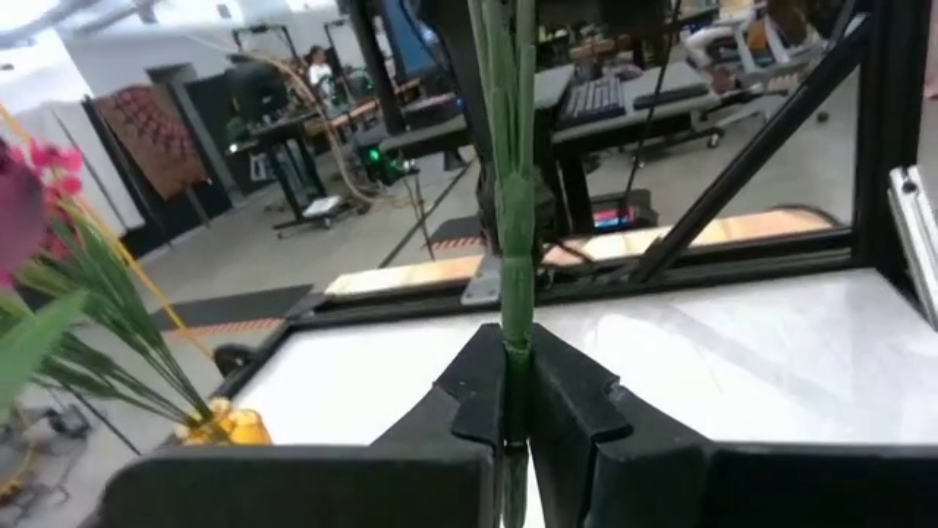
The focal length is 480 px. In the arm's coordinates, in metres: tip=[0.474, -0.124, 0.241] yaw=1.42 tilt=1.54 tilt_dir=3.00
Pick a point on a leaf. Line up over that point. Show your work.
Leaf: pixel (31, 339)
Going straight down, the gripper lands: below the image
Offset right in the image ≈ -0.201 m
Offset up in the image ≈ 0.078 m
Image right, in the arm's axes = (cos(yaw), sin(yaw)) = (cos(1.42), sin(1.42)) = (0.150, 0.989)
Image up, in the arm's axes = (-sin(yaw), cos(yaw)) = (-0.989, 0.150)
Move = offset right × image right + offset up × image up = -0.201 × (0.150, 0.989) + 0.078 × (-0.989, 0.150) = (-0.107, -0.187) m
Target = tip + move = (0.474, -0.124) + (-0.107, -0.187) = (0.367, -0.311) m
Distance to move = √((-0.107)² + (-0.187)²) = 0.215 m
Lined up before the move (within 0.02 m)? 0.215 ≥ 0.02, so no
